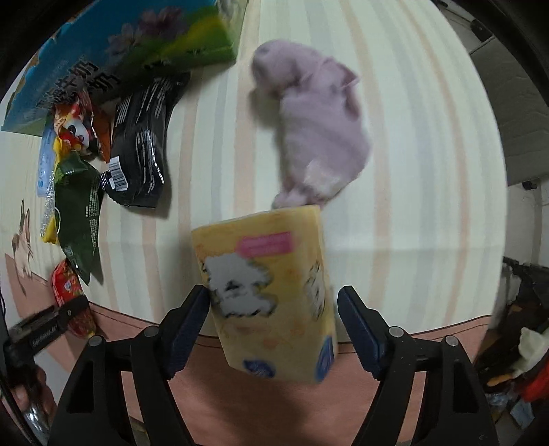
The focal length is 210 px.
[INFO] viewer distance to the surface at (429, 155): 4.4 inches
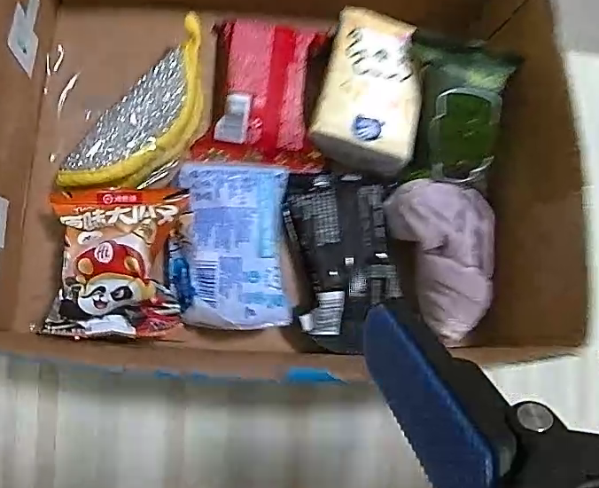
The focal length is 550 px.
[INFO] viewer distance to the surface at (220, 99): 13.7 inches
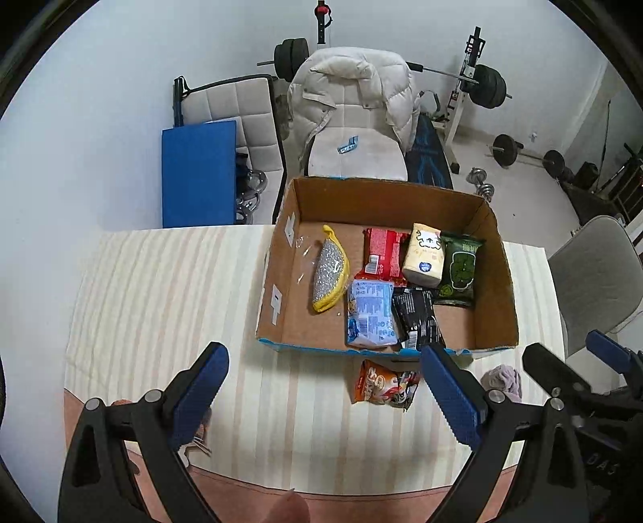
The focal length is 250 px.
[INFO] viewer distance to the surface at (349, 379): 13.8 inches
